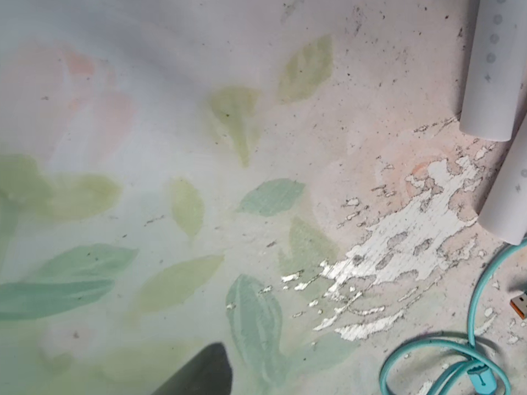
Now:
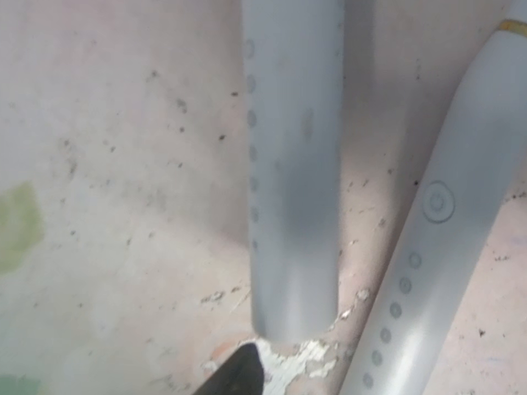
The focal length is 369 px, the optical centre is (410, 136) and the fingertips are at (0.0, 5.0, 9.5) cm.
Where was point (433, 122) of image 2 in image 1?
out of view
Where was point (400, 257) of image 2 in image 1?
out of view
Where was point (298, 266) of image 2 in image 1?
[508, 92]
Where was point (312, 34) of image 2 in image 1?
out of view
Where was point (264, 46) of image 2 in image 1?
out of view
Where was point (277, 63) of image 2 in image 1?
out of view
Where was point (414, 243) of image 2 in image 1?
out of view
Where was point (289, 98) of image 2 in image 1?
out of view
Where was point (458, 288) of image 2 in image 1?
out of view
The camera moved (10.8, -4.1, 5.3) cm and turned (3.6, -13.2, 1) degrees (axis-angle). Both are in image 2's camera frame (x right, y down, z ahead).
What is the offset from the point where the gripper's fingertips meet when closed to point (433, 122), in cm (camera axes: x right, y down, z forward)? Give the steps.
Same point in image 1: out of view, so can't triangulate
Depth ~ 11.5 cm
Right of the camera = (x - centre x) * depth / focal length = (433 - 410) * 11.5 / 369 = 0.7 cm
Down from the camera = (y - centre y) * depth / focal length = (122 - 136) * 11.5 / 369 = -0.4 cm
Offset = (right, down, depth) - fingertips = (0.7, -0.4, 11.5) - (0.0, 5.0, 9.5) = (0.7, -5.4, 2.0) cm
Between the fingers? no
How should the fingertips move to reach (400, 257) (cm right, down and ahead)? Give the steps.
Same point in image 1: out of view, so can't triangulate
Depth ~ 11.1 cm
Right of the camera ~ -0.3 cm
Down from the camera ~ 3.4 cm
Offset = (right, down, depth) - fingertips = (-0.3, 3.4, 11.1) - (0.0, 5.0, 9.5) = (-0.3, -1.6, 1.6) cm
Between the fingers? no
